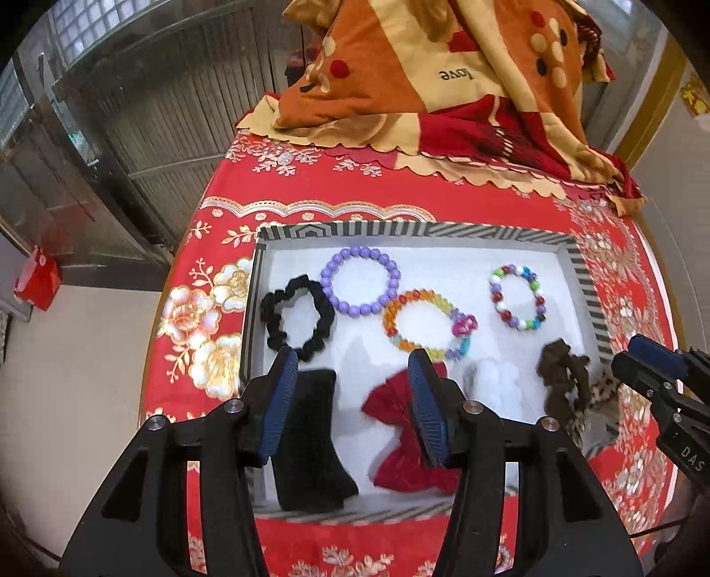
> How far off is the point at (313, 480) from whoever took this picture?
0.141 m.
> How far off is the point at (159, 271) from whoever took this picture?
1.150 m.
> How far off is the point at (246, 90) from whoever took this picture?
0.481 m.
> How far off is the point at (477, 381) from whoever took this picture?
0.170 m.
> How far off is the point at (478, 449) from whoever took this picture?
0.058 m.
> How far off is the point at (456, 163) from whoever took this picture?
0.315 m.
